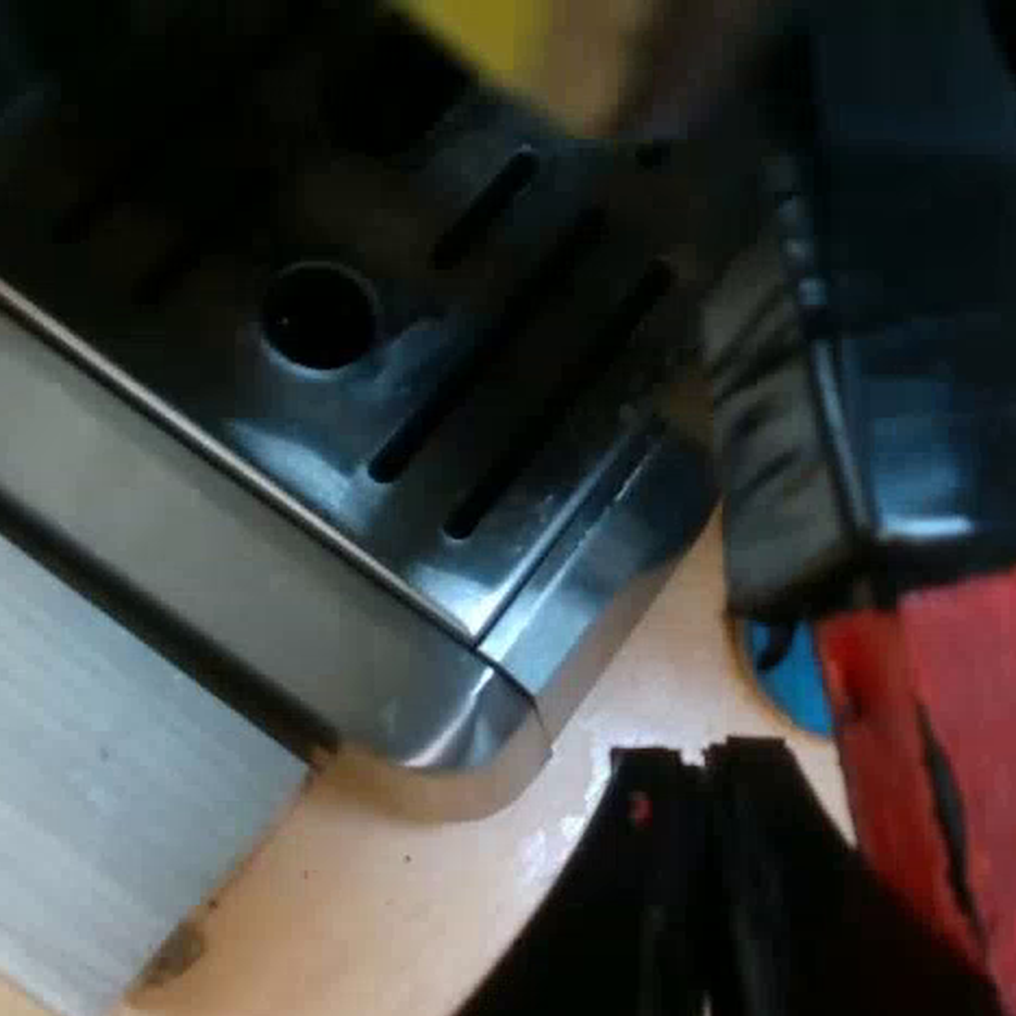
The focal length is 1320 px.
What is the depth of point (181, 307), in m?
0.217
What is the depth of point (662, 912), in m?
0.087
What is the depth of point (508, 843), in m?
0.268
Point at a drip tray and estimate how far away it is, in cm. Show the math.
Position in the image: (399, 310)
Edges: (194, 639), (430, 49)
Size in the image = √((430 - 194)² + (639 - 49)²) = 635 px
Physical size ≈ 11.4 cm
Depth = focal length × physical size / size in the image = 1320 × 11.4 / 635 = 23.7 cm
